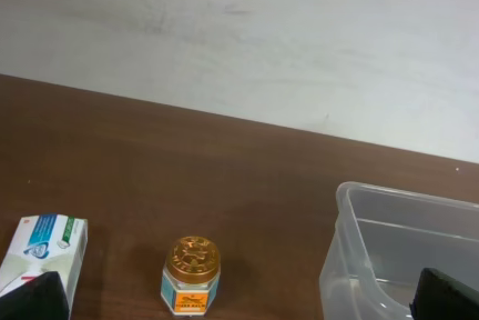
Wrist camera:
Prompt: how far to the box seen at (x=49, y=242) from the fingertips
In cm, please. Use a full sentence.
Response: The gap between the jaw tips and the box seen at (x=49, y=242) is about 23.4 cm.

Prompt: How far is the small gold-lidded jar from where the picture was taken? In cm, please. Use a full sentence.
Response: Seen from the camera, the small gold-lidded jar lies at a depth of 25.6 cm.

Prompt: Is the small gold-lidded jar left or right of the gripper, and by how much? In cm, please. Use a full sentence.
Response: The left/right gap between the gripper fingers and the small gold-lidded jar measures 3.7 cm to the left.

